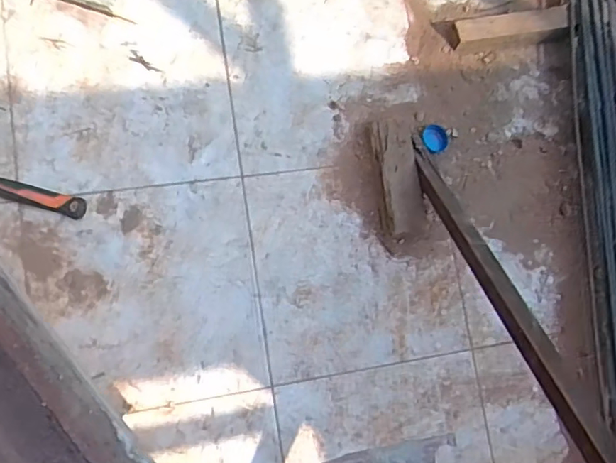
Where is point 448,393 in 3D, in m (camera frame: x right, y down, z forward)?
(0.268, 0.309, 1.010)

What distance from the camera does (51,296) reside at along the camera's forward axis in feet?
3.072

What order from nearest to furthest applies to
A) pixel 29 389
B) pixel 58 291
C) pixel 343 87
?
pixel 29 389
pixel 58 291
pixel 343 87

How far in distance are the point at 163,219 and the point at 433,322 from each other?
0.547 m

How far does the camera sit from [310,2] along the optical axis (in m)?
1.049

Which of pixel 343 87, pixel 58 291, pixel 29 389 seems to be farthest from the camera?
pixel 343 87

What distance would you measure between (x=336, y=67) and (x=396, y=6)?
179 mm

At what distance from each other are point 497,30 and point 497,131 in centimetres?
19.2

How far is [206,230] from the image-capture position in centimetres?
98.9

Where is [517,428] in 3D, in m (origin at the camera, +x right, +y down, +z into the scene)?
(0.407, 0.382, 1.026)

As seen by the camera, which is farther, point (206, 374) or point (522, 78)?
point (522, 78)

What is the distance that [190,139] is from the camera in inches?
39.46

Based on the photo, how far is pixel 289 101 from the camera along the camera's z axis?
3.368ft

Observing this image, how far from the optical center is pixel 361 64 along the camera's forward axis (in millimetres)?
1045

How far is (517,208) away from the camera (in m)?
1.032

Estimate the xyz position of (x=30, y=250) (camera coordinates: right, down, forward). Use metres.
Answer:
(-0.496, 0.034, 0.943)

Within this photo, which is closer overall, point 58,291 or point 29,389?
point 29,389

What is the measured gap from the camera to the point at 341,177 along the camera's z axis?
1.026 m

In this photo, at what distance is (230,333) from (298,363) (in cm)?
13.8

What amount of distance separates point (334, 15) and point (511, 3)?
1.175 ft

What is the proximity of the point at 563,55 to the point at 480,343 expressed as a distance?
1.931 ft

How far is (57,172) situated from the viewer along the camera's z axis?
0.962m
